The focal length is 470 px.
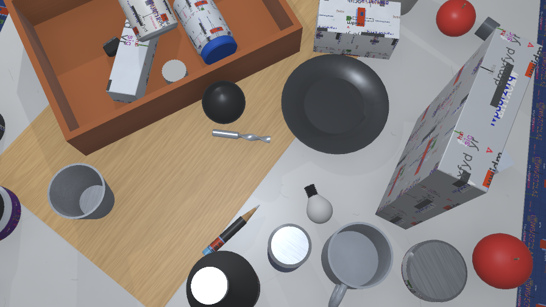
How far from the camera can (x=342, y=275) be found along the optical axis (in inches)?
26.87

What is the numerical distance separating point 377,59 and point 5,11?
1.29 m

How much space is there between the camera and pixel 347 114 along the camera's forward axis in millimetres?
752

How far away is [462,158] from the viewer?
1.486 feet

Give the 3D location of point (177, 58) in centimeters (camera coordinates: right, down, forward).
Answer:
(-15.8, -15.6, 77.7)

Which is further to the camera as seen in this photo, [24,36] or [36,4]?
[36,4]

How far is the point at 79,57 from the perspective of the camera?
776mm

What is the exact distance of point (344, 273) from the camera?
0.68m

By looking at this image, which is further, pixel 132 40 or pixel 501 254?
pixel 132 40

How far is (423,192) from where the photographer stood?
0.53 metres

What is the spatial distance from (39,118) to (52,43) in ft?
0.43

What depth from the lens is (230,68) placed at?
716 mm

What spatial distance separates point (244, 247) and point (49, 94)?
357 mm

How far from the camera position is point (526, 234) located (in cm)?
133.1

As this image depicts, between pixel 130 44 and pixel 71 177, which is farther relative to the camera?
pixel 130 44

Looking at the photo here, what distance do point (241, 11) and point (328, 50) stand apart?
0.16 m

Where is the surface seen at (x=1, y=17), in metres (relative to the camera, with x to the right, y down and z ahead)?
(-0.864, -0.433, 1.506)
